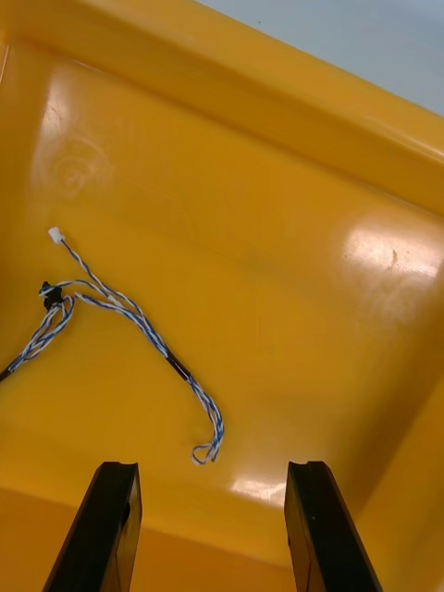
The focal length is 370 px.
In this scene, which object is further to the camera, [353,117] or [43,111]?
[43,111]

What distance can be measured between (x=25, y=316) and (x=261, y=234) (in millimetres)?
148

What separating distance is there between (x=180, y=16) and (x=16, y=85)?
10.9 cm

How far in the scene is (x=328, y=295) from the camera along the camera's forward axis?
0.727 feet

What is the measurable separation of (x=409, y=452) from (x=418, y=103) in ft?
0.707

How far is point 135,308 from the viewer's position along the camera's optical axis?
0.216 m

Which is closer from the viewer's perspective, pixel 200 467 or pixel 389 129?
pixel 389 129

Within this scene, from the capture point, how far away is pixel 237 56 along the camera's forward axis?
0.132m

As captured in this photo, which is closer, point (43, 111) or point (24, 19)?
point (24, 19)

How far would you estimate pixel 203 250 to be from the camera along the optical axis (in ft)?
0.696

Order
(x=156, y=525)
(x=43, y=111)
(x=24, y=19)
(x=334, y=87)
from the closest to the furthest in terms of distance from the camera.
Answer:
(x=334, y=87) < (x=24, y=19) < (x=43, y=111) < (x=156, y=525)

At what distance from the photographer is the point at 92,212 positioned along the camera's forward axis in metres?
0.204

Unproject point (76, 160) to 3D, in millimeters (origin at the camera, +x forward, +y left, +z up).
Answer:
(198, 75, 74)

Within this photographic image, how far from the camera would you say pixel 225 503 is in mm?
254

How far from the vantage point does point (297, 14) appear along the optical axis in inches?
7.33

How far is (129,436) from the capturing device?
0.781 ft

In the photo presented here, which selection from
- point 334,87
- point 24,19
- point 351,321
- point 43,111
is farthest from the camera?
point 351,321

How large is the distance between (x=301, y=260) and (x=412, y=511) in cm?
16.9

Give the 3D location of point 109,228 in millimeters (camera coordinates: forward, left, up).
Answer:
(207, 59, 38)

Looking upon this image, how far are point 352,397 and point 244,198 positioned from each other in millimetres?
146

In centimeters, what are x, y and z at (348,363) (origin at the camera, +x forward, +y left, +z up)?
(23.3, -8.6, -4.3)

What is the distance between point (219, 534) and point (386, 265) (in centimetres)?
21.9

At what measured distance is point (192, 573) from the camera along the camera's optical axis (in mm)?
243
